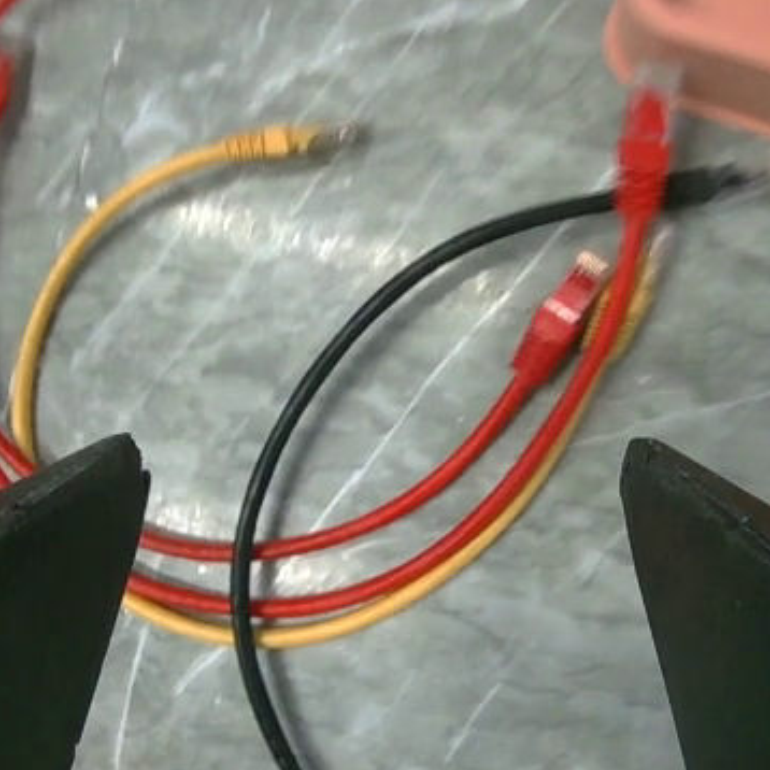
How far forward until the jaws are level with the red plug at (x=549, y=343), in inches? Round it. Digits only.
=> 3
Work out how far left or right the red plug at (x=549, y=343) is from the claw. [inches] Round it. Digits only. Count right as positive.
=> +2
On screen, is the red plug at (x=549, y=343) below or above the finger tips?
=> above
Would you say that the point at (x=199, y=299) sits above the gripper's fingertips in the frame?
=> yes
